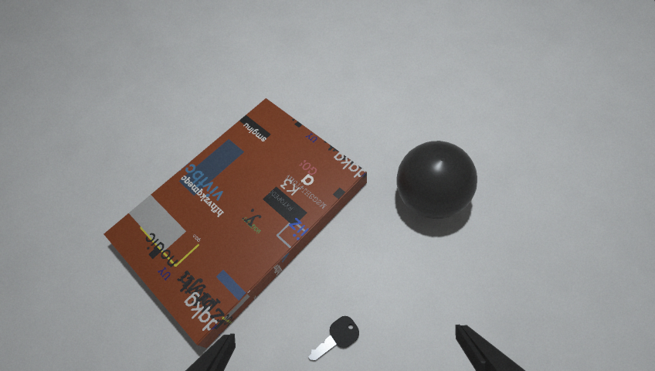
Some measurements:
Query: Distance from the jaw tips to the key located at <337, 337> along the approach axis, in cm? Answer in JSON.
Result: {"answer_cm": 15.7}
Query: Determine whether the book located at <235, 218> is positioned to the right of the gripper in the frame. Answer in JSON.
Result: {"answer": false}
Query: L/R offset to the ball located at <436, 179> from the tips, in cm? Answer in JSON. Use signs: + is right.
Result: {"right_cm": 7.5}
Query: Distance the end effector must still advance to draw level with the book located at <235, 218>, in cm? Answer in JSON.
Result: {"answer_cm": 19.9}
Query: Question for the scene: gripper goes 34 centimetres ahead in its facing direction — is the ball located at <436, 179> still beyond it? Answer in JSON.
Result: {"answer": false}
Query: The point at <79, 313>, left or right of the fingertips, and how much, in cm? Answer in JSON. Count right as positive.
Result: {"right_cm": -22.6}
